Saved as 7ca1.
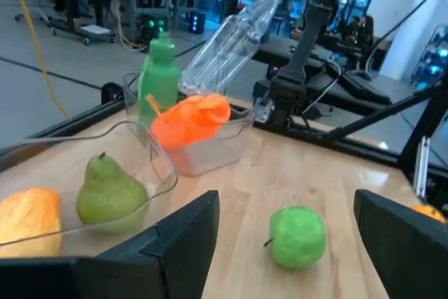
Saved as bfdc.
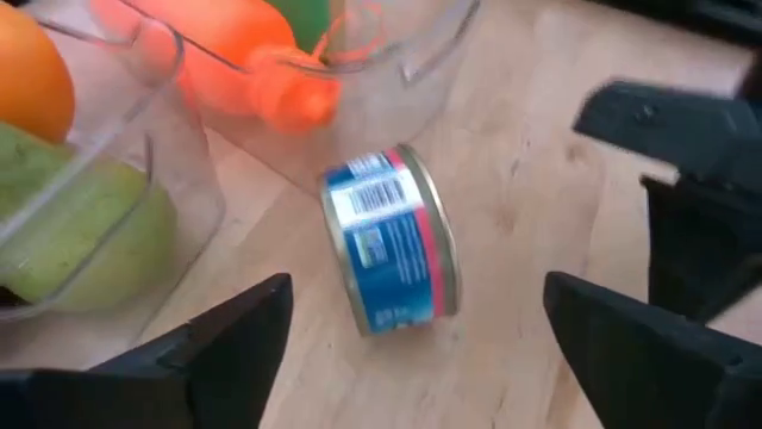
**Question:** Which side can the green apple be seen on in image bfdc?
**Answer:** left

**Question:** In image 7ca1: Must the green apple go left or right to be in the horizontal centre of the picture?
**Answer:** left

